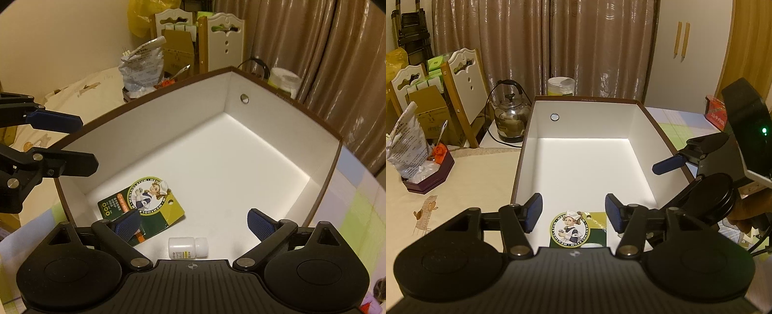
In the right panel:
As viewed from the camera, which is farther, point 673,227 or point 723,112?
point 723,112

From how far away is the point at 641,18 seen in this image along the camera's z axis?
1059 mm

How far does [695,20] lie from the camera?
0.651 m

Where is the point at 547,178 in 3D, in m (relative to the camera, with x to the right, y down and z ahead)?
(-0.064, 0.043, 0.369)

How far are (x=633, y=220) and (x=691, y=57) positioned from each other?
110.0cm

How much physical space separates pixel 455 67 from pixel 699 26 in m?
1.278

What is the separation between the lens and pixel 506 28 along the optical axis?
1.058m

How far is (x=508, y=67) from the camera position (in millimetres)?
1274

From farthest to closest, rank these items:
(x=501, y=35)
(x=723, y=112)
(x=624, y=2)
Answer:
(x=501, y=35)
(x=624, y=2)
(x=723, y=112)

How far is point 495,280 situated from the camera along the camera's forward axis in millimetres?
43

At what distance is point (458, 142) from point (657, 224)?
1.042 m

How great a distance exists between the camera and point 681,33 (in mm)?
800

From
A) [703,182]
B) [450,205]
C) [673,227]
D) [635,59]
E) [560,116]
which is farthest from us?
[635,59]

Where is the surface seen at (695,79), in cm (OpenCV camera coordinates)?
(63.5, -41.1, 80.1)

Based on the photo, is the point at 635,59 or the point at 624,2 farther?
the point at 635,59

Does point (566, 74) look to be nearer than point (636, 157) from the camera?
No

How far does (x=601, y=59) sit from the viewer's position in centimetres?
133.3

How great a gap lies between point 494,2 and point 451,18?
43.4 centimetres

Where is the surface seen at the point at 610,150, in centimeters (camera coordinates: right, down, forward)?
(7.7, -1.7, 44.8)

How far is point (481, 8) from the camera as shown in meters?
0.893

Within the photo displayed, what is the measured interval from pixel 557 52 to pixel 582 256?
1459 mm

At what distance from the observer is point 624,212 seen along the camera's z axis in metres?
0.104

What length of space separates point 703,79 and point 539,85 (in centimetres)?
120.1
